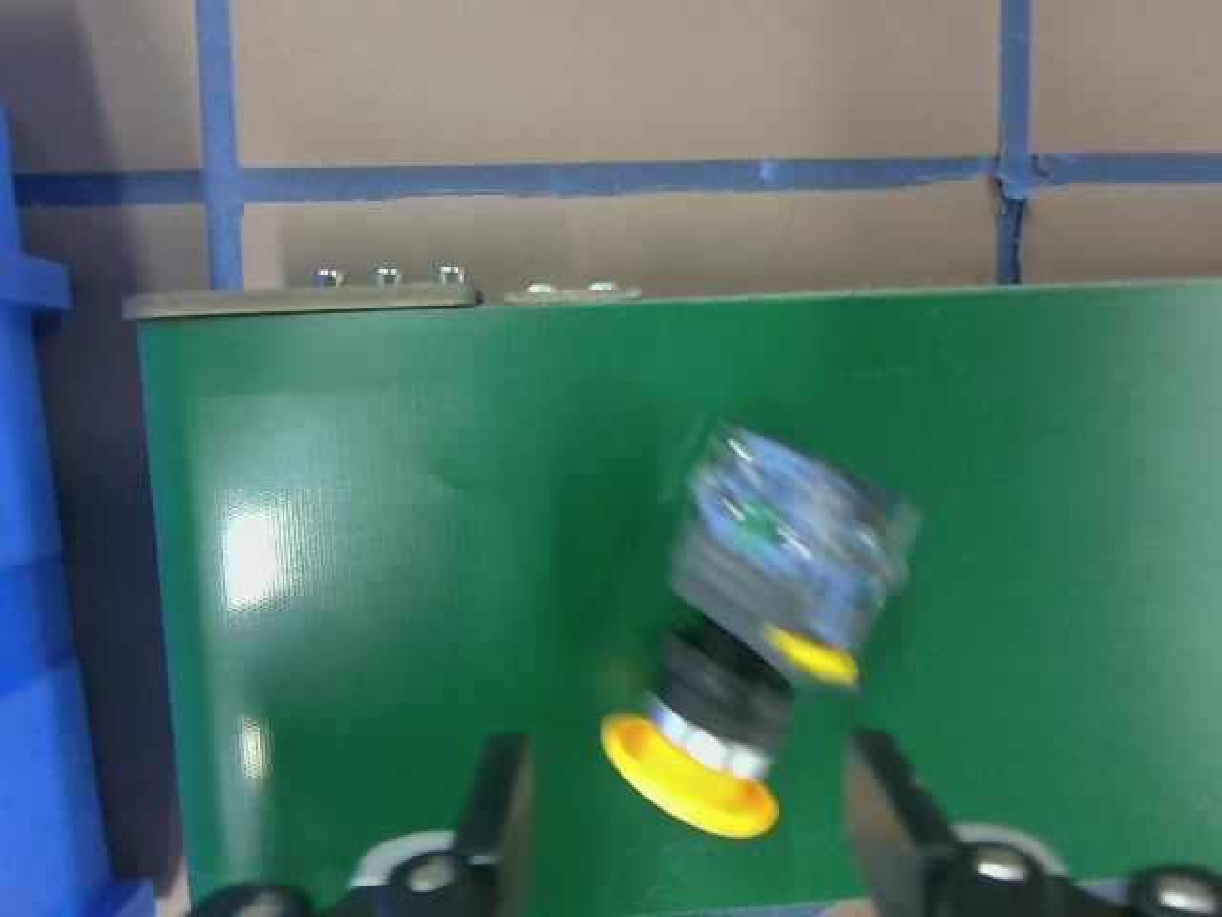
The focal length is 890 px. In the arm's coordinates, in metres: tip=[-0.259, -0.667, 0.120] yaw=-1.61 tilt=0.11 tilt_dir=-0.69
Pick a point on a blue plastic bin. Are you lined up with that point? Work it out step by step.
Blue plastic bin: pixel (52, 845)
Going straight down, the gripper lands at: (660, 710)
Gap right in the picture ≈ -0.166 m
Gap up in the picture ≈ -0.049 m
Picture right, in the arm's axes = (cos(yaw), sin(yaw)) = (cos(-1.61), sin(-1.61)) = (-0.039, -0.999)
Picture up, in the arm's axes = (-sin(yaw), cos(yaw)) = (0.999, -0.039)
Move = gap right × picture right + gap up × picture up = -0.166 × (-0.039, -0.999) + (-0.049) × (0.999, -0.039) = (-0.042, 0.168) m
Target = tip + move = (-0.259, -0.667) + (-0.042, 0.168) = (-0.301, -0.499) m
Length of the move = √((-0.042)² + 0.168²) = 0.173 m
Lined up (within 0.02 m)? 0.173 ≥ 0.02, so no
